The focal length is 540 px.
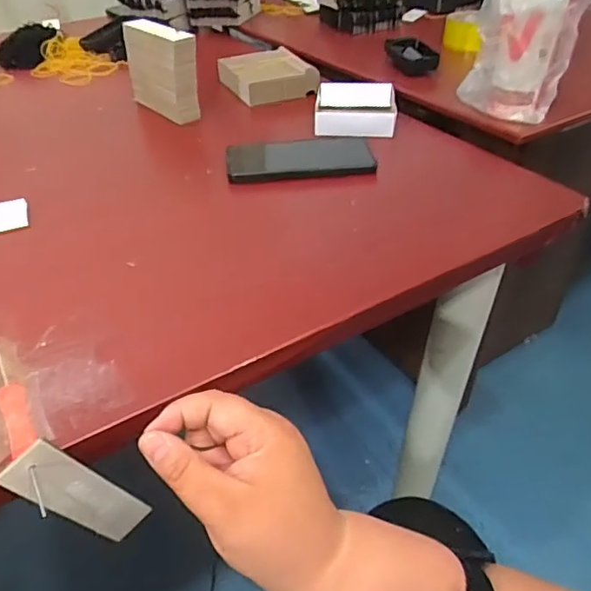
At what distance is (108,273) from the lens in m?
0.461

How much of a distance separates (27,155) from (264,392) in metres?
0.747

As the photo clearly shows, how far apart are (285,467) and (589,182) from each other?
1.093m

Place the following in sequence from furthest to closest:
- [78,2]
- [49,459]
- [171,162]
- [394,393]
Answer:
[78,2] → [394,393] → [171,162] → [49,459]

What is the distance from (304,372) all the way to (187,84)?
82.8 centimetres

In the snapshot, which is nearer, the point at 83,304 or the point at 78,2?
the point at 83,304

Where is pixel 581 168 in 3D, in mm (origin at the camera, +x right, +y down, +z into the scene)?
(565, -252, 1094)

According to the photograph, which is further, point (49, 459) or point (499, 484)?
point (499, 484)

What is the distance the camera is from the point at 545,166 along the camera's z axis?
1074mm

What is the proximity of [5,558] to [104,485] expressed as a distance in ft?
2.383

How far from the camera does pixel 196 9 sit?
985mm

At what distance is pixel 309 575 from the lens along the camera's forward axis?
0.917ft

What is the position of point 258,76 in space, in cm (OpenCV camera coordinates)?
(-5.0, -29.6, 72.5)

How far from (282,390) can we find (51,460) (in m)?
1.033

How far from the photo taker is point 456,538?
0.591 m

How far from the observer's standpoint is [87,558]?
93.0 cm

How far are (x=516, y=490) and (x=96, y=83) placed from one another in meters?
1.054

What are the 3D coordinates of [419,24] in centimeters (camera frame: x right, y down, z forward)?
(23.0, -50.4, 100.6)

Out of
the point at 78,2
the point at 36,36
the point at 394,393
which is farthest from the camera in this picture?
the point at 78,2

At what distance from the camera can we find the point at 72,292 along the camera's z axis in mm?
441

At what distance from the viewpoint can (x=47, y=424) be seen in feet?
1.109

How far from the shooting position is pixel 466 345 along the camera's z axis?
0.667 m

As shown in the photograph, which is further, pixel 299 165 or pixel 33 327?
pixel 299 165
